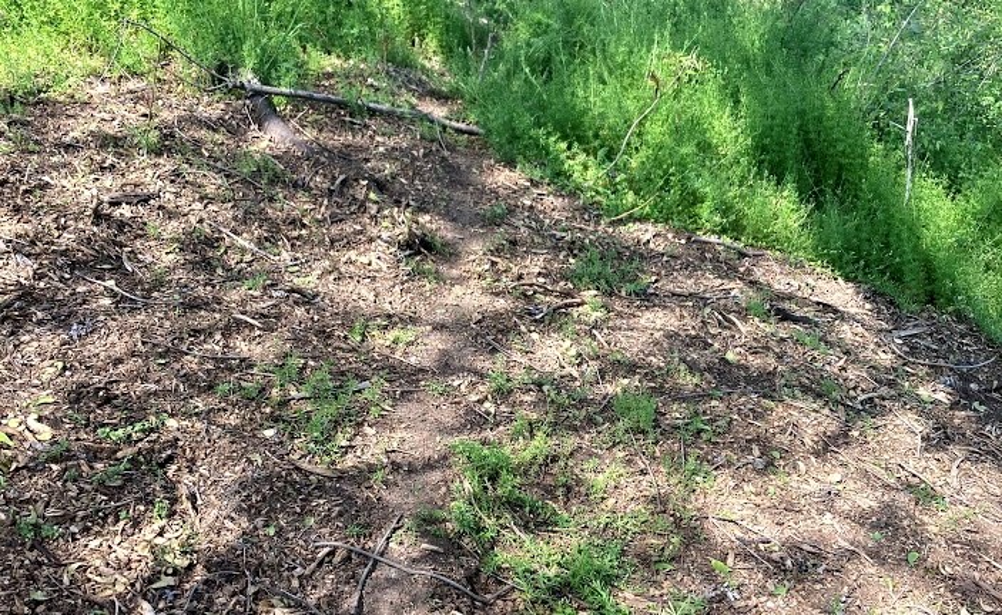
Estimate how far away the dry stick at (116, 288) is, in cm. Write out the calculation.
Edge pixels: (76, 272), (152, 304)
Actual size ≈ 34.9 cm
Apparent size = √((152 − 76)² + (304 − 272)²) = 82 px
Focal length ≈ 860 px
Distance = focal length × actual size / apparent size = 860 × 34.9 / 82 = 366.0 cm
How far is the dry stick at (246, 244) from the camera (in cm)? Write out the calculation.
Edge pixels: (207, 222), (275, 260)
Actual size ≈ 37.7 cm
Apparent size = √((275 − 207)² + (260 − 222)²) = 78 px
Distance = focal length × actual size / apparent size = 860 × 37.7 / 78 = 415.7 cm
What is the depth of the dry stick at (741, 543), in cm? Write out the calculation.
Edge pixels: (710, 517), (772, 570)
Actual size ≈ 29.1 cm
Apparent size = √((772 − 710)² + (570 − 517)²) = 82 px
Distance = focal length × actual size / apparent size = 860 × 29.1 / 82 = 305.2 cm
